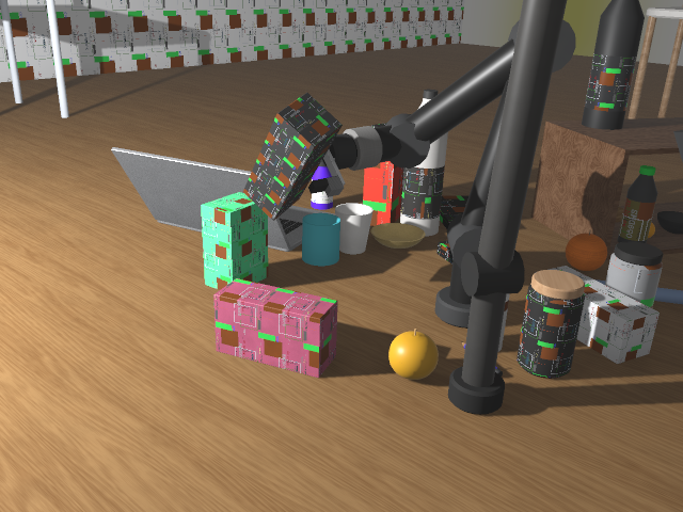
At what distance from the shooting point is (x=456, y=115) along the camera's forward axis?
3.396 feet

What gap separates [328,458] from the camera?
2.551 feet

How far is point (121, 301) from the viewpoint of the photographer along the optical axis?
44.33 inches

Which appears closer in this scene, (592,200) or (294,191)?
(294,191)

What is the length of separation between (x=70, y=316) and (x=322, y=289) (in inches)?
16.78

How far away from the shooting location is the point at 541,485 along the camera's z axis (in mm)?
747

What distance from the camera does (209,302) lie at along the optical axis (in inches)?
44.63

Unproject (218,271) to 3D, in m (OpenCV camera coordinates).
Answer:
(-0.218, 0.027, 1.164)

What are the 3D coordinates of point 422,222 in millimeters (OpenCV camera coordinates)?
(177, -74, 1448)

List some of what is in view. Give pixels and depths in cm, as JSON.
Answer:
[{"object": "bottle", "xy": [639, 207], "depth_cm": 138.0}, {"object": "mug", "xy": [320, 239], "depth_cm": 127.0}, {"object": "bowl", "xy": [397, 234], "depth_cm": 144.6}, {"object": "box", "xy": [290, 155], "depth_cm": 95.3}]

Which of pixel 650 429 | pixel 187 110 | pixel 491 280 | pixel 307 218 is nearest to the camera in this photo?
pixel 491 280

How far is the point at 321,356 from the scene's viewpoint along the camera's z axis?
0.927 meters

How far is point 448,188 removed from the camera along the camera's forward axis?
5.929 feet

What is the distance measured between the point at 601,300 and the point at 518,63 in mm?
487

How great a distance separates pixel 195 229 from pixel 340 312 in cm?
47.6

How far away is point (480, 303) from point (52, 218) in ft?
3.510

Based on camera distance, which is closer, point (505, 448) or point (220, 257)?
point (505, 448)

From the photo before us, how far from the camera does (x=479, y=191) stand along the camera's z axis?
3.332ft
